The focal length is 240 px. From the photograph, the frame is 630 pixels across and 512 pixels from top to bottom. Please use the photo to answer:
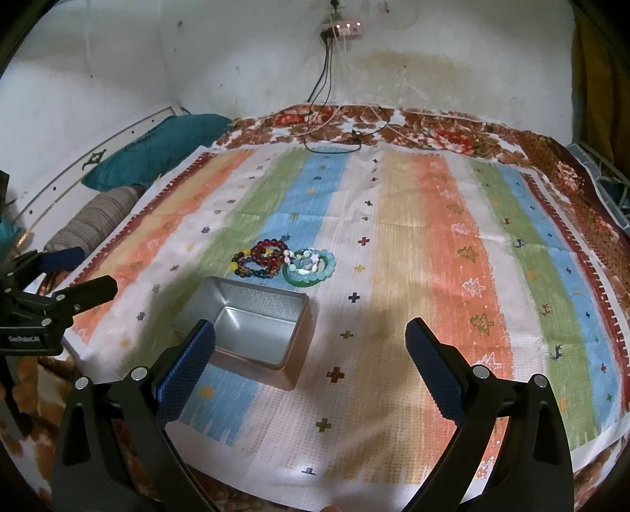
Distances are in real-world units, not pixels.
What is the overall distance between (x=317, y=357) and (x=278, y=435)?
0.339 feet

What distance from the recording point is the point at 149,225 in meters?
0.54

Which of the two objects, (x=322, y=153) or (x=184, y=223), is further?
(x=322, y=153)

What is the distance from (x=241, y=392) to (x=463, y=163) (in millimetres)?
788

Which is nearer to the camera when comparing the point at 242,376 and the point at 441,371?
the point at 441,371

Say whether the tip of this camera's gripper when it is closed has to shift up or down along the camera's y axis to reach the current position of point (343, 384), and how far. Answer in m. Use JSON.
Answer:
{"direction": "down", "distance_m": 0.100}

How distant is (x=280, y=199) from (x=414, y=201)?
29.5 centimetres

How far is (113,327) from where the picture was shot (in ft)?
1.00

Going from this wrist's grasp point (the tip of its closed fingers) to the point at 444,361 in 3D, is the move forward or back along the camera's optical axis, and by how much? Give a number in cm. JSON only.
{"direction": "back", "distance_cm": 5.4}

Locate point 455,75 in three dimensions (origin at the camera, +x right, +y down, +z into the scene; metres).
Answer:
(0.572, -0.739, 0.644)

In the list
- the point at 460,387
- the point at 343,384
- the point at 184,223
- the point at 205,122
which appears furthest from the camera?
the point at 205,122

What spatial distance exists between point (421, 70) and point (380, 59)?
0.17m

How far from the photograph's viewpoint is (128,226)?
0.56 metres

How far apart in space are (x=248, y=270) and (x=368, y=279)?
18.9 cm

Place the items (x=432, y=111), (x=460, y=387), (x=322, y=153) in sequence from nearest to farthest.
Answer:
(x=460, y=387), (x=322, y=153), (x=432, y=111)

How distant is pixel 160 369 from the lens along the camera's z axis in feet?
0.22

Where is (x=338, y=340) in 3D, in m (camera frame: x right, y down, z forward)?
(0.029, 0.101, 0.282)

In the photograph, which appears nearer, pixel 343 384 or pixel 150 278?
pixel 343 384

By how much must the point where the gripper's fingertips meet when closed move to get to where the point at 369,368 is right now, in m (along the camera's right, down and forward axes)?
(0.061, 0.088, 0.116)

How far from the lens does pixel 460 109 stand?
74.3 cm

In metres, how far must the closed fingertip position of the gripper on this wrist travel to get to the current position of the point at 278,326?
0.19

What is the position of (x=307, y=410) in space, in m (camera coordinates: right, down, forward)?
(-0.007, 0.159, 0.216)

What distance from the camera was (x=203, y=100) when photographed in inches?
39.40

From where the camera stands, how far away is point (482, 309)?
28.2 cm

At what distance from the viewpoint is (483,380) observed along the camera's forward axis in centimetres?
5.9

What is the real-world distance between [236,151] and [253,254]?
1.971 feet

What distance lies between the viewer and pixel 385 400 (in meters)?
0.22
